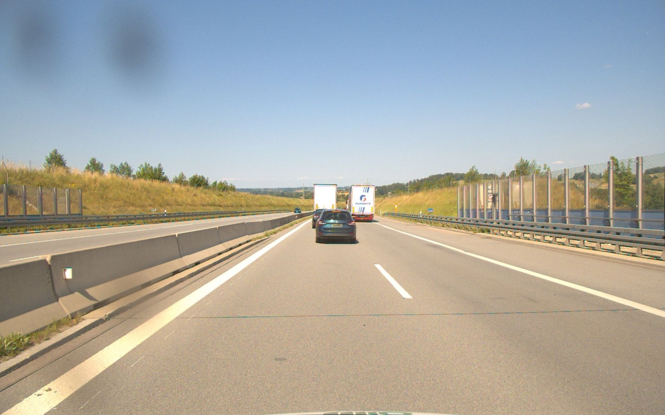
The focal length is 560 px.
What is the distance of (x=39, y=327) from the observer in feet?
20.9

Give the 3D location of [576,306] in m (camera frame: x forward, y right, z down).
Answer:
(8.92, 3.80, 1.56)

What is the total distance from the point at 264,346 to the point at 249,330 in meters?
0.86

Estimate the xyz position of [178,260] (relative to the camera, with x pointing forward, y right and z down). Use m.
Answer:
(12.67, -3.61, 1.21)

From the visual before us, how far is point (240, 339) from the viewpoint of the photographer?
20.9 feet

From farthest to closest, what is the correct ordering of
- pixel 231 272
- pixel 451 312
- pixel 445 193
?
pixel 445 193 > pixel 231 272 > pixel 451 312

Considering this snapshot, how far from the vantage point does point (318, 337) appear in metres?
6.61

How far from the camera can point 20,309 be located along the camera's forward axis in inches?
242

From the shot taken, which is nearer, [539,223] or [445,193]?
[539,223]

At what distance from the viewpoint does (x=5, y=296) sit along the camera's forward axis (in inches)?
234

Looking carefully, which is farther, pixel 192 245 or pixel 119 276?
pixel 192 245

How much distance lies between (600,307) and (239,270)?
8107 millimetres

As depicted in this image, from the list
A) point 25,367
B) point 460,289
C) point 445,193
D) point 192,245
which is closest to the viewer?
point 25,367

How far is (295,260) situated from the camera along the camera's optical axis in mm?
16050

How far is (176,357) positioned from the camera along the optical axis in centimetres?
574

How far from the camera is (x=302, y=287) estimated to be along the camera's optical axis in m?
10.7

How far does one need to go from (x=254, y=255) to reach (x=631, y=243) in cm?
1194

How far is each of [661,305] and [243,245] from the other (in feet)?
48.9

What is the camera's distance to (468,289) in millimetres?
10630

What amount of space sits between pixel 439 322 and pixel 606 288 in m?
5.10

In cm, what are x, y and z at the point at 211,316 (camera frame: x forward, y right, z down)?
(776, -175, 149)

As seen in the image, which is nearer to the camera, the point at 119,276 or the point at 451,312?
the point at 451,312

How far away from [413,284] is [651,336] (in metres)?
5.10
